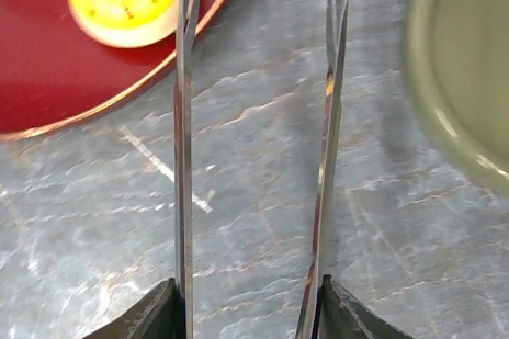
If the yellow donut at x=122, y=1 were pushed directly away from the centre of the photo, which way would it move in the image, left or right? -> Left.
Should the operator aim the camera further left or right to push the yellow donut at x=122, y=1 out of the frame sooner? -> Right.
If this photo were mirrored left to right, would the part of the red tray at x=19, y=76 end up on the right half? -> Yes.
